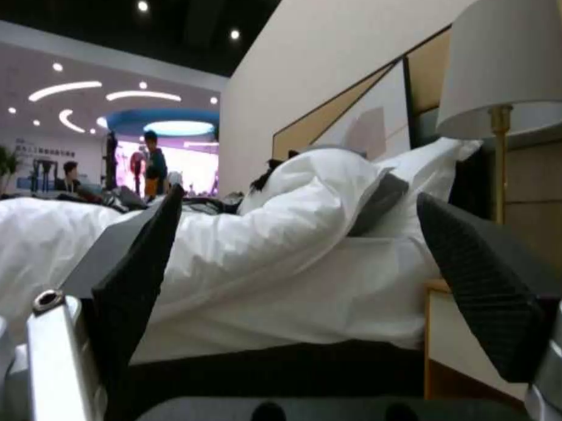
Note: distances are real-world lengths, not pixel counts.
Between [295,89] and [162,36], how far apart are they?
379.5 cm

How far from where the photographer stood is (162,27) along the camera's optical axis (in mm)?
5000

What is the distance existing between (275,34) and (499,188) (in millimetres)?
2313

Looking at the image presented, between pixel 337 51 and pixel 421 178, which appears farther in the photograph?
pixel 337 51

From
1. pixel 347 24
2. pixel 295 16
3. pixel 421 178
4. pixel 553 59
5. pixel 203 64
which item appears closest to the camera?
pixel 553 59

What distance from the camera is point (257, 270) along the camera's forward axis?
2.026ft

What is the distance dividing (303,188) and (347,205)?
5.34 inches

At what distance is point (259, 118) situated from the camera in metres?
2.94

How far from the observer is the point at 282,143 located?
237.6 centimetres

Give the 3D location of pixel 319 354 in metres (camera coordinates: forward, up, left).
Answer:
(0.736, -0.269, -0.094)

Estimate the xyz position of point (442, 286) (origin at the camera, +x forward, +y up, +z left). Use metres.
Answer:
(0.755, -0.145, -0.410)

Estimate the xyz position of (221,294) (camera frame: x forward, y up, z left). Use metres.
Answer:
(0.588, -0.125, 0.118)

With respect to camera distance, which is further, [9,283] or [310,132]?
[310,132]

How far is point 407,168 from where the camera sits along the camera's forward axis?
3.329ft

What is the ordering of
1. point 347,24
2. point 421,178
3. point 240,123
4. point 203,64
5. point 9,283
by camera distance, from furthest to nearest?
point 203,64, point 240,123, point 347,24, point 421,178, point 9,283

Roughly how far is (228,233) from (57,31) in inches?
215.70

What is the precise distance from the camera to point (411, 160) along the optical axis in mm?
1033

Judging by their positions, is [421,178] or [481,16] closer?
[481,16]

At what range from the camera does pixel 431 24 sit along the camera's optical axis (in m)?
1.20

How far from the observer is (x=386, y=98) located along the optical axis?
4.201 ft

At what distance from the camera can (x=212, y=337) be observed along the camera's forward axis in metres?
0.61

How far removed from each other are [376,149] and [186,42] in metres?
4.78

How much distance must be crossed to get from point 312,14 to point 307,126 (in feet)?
2.01
